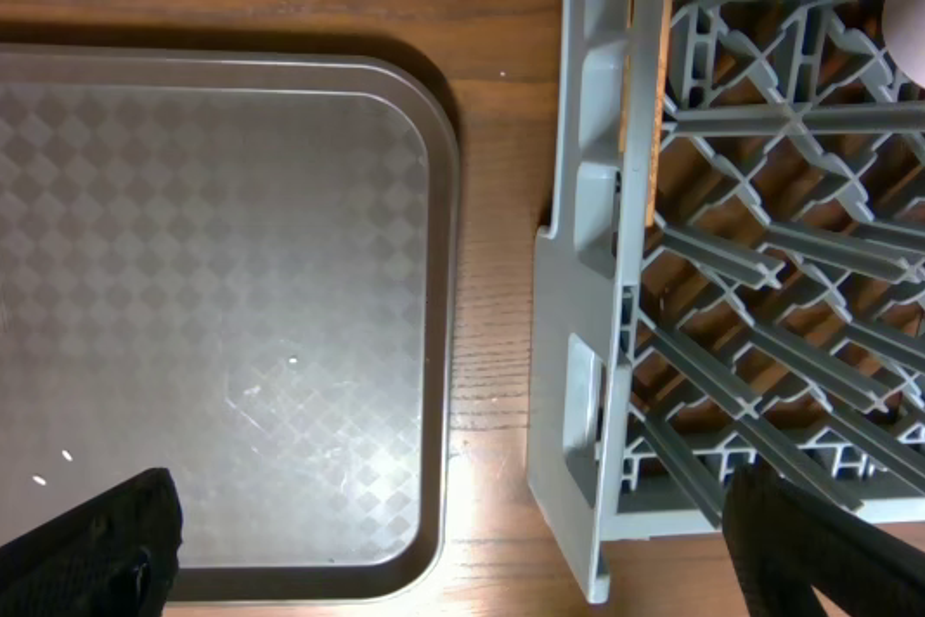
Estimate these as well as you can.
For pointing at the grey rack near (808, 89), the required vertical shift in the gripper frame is up.
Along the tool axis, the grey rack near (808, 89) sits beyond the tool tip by 0.201 m.
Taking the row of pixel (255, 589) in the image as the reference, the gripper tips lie above it.
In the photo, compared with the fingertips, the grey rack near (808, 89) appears higher.
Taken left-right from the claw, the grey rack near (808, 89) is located 0.167 m to the right.
